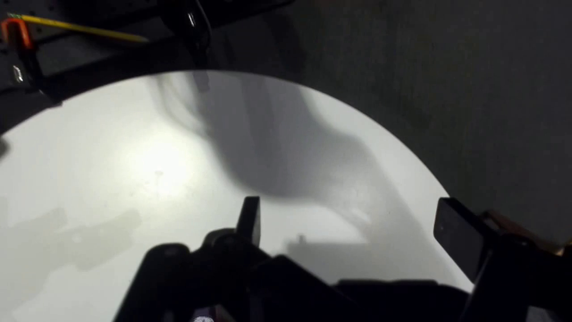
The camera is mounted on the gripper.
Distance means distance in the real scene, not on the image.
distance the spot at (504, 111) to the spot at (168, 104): 156 cm
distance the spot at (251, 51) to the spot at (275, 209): 97 cm
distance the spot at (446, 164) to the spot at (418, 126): 21 cm
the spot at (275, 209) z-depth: 54 cm
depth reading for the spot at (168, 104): 52 cm
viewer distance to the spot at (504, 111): 151 cm
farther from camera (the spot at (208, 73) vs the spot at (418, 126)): The spot at (418, 126)
